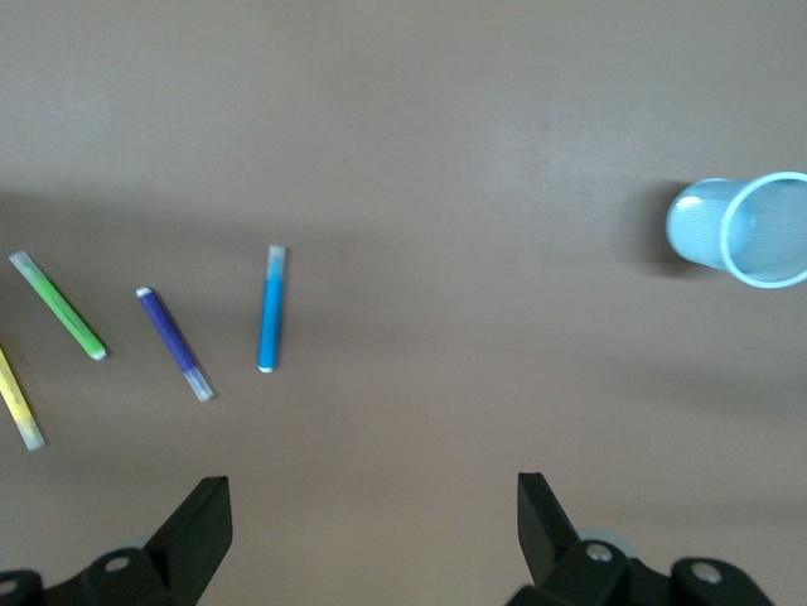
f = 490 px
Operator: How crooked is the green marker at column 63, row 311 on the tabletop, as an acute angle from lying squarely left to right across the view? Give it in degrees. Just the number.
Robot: 53
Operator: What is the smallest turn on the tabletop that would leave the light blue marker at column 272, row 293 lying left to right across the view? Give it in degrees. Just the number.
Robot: 82
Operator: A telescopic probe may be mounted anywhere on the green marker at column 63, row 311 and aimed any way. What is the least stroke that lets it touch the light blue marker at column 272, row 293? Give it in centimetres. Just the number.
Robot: 17
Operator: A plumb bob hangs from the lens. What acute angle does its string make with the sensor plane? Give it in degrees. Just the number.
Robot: 77
